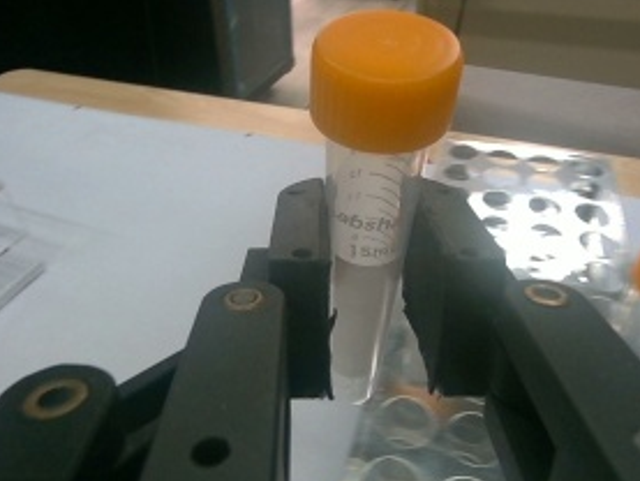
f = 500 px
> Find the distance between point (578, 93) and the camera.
Around 208.5 cm
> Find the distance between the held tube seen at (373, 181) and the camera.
Around 7.4 cm
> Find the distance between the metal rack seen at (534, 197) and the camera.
Around 27.2 cm
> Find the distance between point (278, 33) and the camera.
Around 194.7 cm
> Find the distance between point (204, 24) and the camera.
Around 148.4 cm
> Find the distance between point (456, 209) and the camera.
Around 8.6 cm
